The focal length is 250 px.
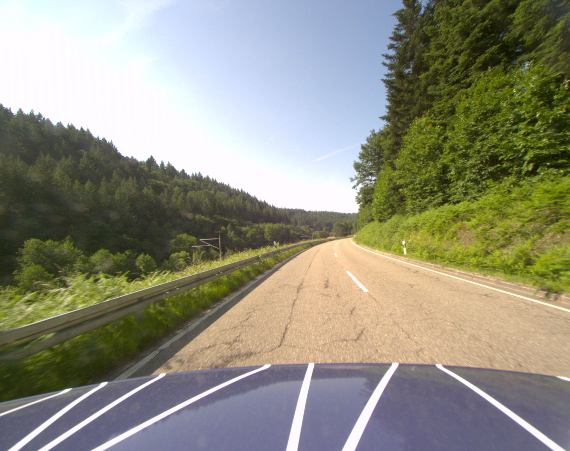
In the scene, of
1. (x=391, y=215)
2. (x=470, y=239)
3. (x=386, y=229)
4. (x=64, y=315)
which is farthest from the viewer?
(x=391, y=215)

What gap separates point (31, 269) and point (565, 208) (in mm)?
93535

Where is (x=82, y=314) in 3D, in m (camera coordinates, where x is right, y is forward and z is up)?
(-2.52, 3.38, -1.13)

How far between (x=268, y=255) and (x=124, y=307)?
10.0 meters

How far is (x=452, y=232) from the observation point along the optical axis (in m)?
12.6

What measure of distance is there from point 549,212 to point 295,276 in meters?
8.76

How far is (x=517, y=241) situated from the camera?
25.2ft

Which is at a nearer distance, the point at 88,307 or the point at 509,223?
the point at 88,307

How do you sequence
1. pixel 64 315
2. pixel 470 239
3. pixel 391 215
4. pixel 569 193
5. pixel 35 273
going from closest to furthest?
pixel 64 315, pixel 569 193, pixel 470 239, pixel 391 215, pixel 35 273

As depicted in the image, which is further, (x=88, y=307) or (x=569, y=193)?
(x=569, y=193)

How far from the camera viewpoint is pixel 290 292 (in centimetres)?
754

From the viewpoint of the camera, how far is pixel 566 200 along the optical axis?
633 centimetres

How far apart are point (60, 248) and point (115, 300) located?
98.5m

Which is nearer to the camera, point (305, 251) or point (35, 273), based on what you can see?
point (305, 251)

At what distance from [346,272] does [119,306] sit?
9055mm

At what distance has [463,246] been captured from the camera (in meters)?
10.5

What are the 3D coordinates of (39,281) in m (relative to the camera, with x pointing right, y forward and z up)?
(-59.89, 67.92, -13.96)

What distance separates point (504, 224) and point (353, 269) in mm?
6681

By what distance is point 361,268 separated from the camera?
13.0 m

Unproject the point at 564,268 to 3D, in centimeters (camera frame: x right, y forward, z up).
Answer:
(652, 502, -99)

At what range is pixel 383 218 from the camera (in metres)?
35.4

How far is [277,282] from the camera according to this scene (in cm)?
935

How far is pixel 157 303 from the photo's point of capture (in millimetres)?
4747
